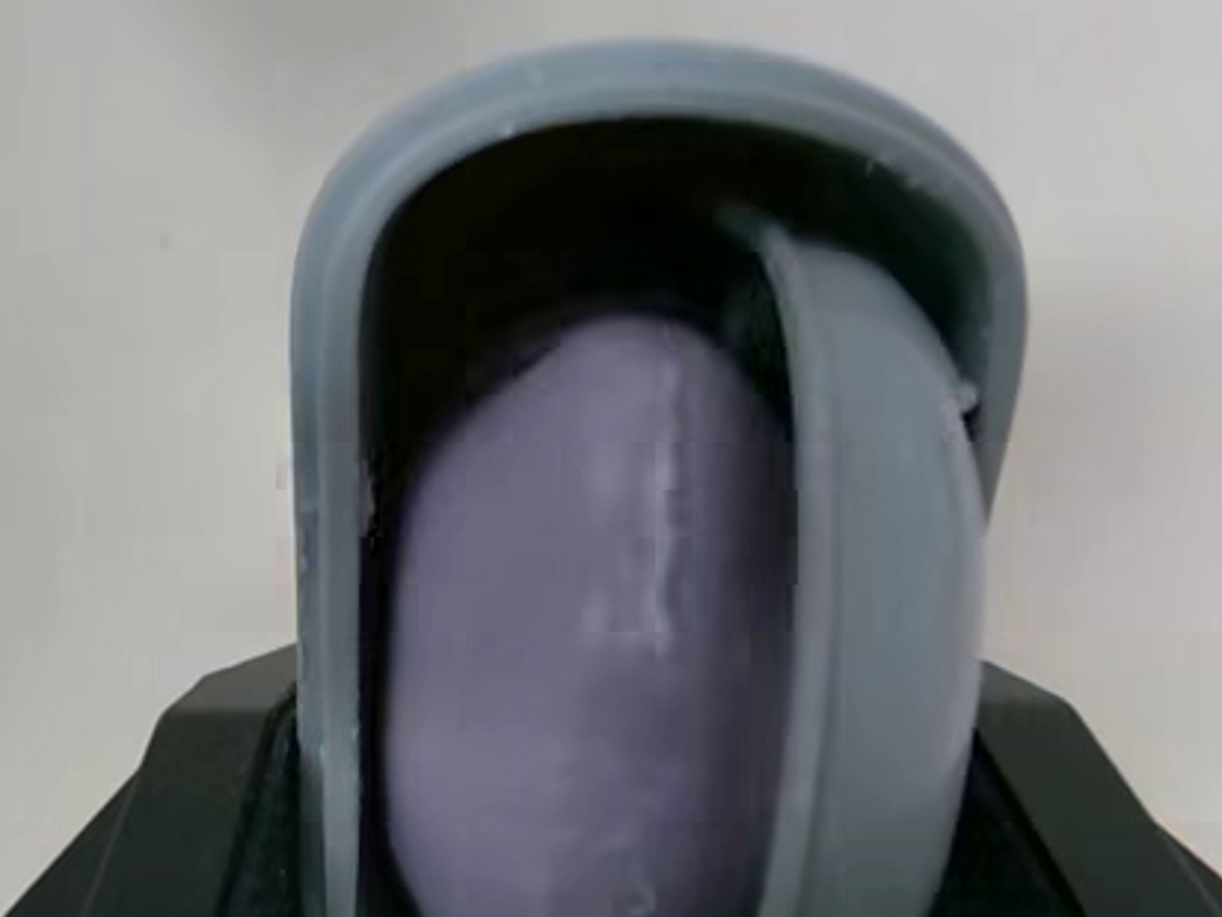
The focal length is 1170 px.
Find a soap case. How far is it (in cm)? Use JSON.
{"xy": [645, 589], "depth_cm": 5.6}
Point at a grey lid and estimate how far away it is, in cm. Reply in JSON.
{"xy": [867, 657], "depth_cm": 5.7}
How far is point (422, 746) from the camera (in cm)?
6.4
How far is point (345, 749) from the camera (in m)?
0.068
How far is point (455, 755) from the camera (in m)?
0.063
